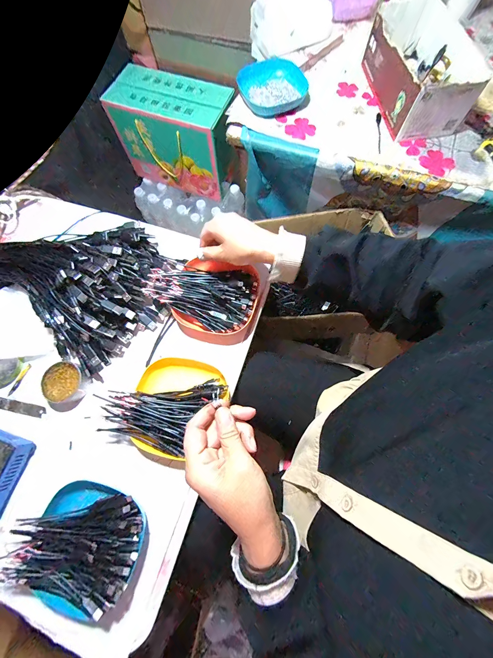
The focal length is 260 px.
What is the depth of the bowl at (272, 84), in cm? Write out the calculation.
Opposite edges: (237, 86), (308, 86)
Real span ≈ 15.4 cm
Span in pixels = 308 - 237 = 71 px
Depth = focal length · real span / span in pixels = 260 · 15.4 / 71 = 56.4 cm
